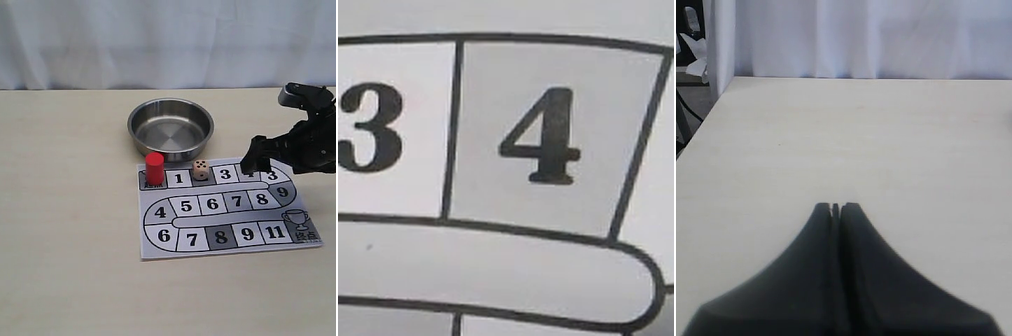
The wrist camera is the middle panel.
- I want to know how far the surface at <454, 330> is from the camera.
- Approximately 19.4 cm.
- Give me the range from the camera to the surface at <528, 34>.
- Its depth is about 20.4 cm.
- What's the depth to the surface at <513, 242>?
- I'd say 19.5 cm.
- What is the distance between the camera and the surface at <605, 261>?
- Estimated at 19.0 cm.
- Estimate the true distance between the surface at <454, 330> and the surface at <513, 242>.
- About 2.5 cm, straight-line.
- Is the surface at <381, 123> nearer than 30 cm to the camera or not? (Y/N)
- Y
